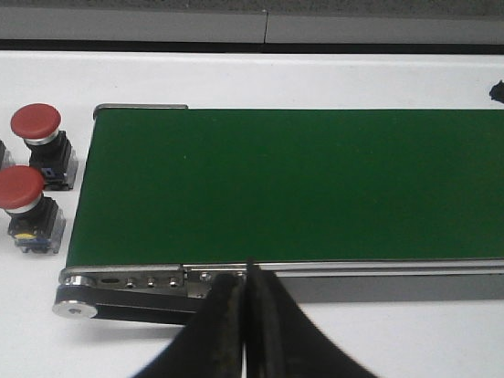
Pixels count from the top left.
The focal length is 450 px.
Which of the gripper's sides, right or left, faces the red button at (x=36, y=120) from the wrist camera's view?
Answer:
left
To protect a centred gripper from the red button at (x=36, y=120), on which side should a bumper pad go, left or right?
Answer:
left
